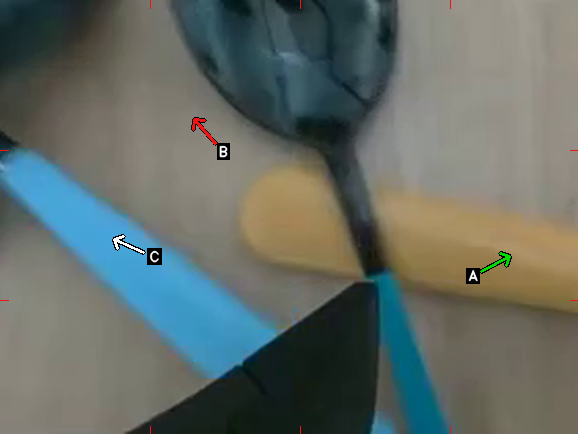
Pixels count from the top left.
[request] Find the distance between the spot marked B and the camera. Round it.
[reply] Approx. 14cm.
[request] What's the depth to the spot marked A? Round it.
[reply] Approx. 12cm.
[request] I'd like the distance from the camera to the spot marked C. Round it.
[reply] Approx. 13cm.
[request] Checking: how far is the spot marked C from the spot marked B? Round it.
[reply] Approx. 3cm.
